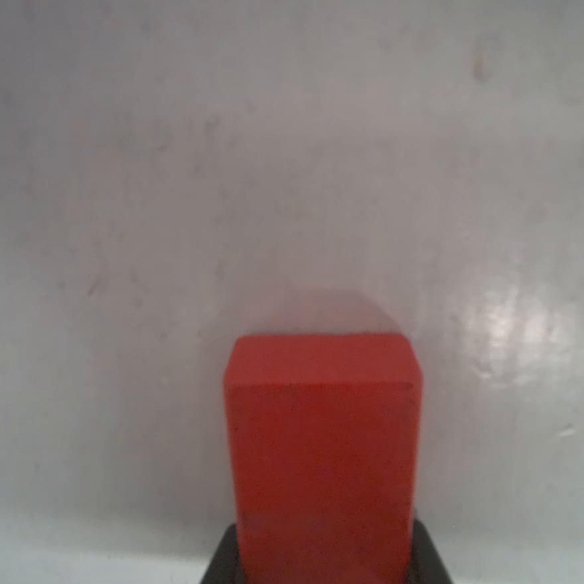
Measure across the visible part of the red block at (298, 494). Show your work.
Real span ≈ 2.7 cm
Edge pixels: (235, 494), (413, 494)
Span in pixels = 413 - 235 = 178 px
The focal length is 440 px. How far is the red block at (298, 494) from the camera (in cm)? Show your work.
Distance = focal length * real span / span in pixels = 440 * 2.7 / 178 = 6.7 cm
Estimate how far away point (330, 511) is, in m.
0.068
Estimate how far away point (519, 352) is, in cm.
7.5
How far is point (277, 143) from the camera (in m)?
0.065
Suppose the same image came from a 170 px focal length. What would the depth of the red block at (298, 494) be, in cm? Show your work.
Distance = focal length * real span / span in pixels = 170 * 2.7 / 178 = 2.6 cm
